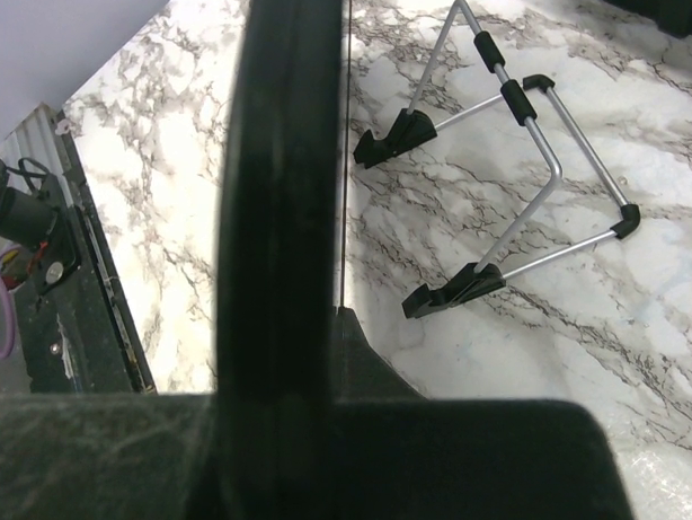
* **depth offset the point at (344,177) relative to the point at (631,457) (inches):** 6.5
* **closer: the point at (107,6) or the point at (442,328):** point at (442,328)
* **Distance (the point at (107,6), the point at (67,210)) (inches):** 13.9
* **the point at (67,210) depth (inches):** 23.3
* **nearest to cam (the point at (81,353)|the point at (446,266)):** point at (446,266)
